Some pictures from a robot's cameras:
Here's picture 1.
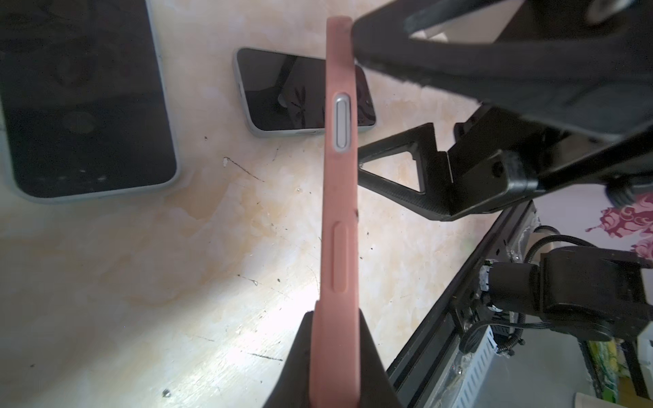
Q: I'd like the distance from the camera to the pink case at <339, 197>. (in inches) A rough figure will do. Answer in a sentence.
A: The distance from the camera to the pink case at <339, 197> is 3 inches.
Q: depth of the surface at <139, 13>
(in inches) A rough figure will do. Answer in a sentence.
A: From where the picture was taken, the surface at <139, 13> is about 6 inches away.
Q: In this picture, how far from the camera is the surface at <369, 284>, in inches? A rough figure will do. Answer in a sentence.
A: In this image, the depth of the surface at <369, 284> is roughly 9 inches.
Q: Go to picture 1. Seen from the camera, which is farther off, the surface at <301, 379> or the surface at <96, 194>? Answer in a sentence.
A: Of the pair the surface at <301, 379> and the surface at <96, 194>, the one farther out is the surface at <96, 194>.
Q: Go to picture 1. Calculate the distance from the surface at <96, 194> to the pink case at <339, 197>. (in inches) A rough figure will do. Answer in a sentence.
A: The 3D distance between the surface at <96, 194> and the pink case at <339, 197> comes to 6 inches.
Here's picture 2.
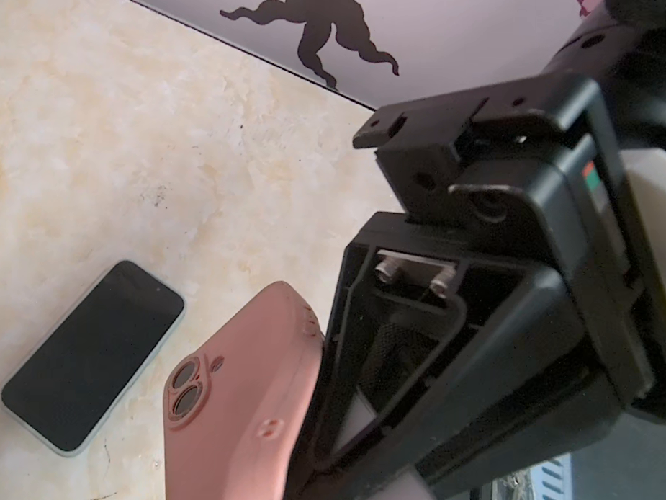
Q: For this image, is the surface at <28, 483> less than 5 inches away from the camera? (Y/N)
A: N
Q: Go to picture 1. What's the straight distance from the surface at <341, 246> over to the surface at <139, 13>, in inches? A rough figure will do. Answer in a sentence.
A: In the real scene, the surface at <341, 246> and the surface at <139, 13> are separated by 8 inches, point to point.
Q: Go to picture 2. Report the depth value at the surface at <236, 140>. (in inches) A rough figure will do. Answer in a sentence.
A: The camera is separated from the surface at <236, 140> by 21 inches.
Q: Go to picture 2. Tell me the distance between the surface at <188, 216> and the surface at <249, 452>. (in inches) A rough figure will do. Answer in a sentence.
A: The Euclidean distance from the surface at <188, 216> to the surface at <249, 452> measures 15 inches.
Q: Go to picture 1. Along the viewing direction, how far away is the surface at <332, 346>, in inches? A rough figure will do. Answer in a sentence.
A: The camera sees the surface at <332, 346> at a depth of 2 inches.
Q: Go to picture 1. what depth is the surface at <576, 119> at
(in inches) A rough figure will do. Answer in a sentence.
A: The distance from the camera to the surface at <576, 119> is 2 inches.
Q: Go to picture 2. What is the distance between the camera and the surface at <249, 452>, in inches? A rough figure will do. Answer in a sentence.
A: The estimated depth of the surface at <249, 452> from the camera is 4 inches.
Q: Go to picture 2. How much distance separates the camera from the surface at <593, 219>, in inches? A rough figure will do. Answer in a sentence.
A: The distance from the camera to the surface at <593, 219> is 5 inches.
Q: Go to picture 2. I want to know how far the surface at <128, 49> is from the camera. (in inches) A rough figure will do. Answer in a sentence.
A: The camera is separated from the surface at <128, 49> by 22 inches.
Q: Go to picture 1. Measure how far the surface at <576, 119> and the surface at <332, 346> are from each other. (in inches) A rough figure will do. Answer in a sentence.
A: As the crow flies, the surface at <576, 119> to the surface at <332, 346> is 3 inches.
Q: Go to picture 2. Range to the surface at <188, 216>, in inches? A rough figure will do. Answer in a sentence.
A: The camera sees the surface at <188, 216> at a depth of 18 inches.
